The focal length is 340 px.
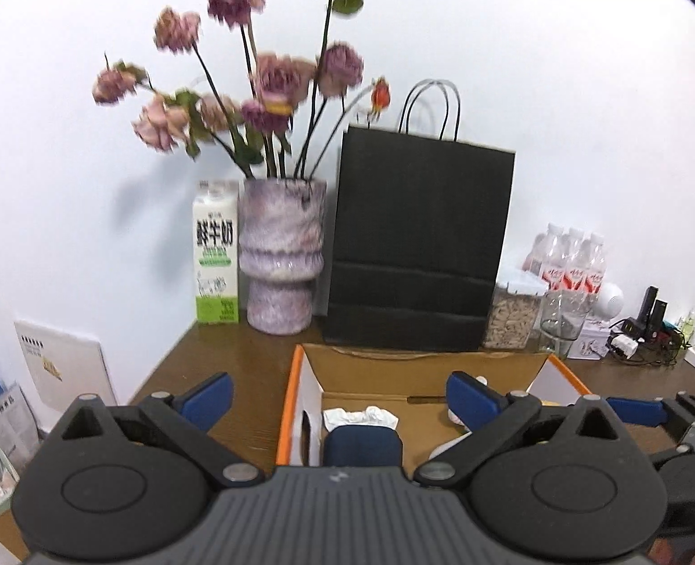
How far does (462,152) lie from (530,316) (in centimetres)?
29.9

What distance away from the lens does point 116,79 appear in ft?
1.024

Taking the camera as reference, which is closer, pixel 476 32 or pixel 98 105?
pixel 476 32

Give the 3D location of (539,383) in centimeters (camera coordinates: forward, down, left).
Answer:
(38.5, 13.3, -25.9)

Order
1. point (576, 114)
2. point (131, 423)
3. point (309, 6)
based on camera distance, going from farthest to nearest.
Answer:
point (576, 114) > point (309, 6) > point (131, 423)

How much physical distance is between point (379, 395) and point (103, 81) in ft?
1.826

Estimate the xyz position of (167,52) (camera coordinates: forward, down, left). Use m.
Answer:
(0.471, -0.454, 0.348)

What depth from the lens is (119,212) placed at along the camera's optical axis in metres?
0.575

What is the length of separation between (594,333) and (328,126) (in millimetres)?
609

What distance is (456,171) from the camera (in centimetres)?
44.7

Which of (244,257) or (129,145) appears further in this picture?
(129,145)

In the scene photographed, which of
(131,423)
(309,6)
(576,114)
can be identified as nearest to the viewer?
(131,423)

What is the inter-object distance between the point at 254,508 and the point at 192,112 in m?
0.490

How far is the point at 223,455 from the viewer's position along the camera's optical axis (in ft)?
0.207

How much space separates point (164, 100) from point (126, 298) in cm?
49.1

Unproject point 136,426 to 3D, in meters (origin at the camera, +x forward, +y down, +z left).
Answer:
(0.077, 0.041, 0.061)

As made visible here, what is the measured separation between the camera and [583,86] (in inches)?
18.66

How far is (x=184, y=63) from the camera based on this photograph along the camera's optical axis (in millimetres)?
482

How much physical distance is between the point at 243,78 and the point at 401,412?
0.587 meters

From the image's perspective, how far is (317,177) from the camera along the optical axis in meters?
0.552

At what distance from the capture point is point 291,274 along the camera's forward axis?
48.1cm

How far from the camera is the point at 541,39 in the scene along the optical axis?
449 millimetres

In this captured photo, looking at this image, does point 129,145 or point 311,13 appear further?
point 129,145
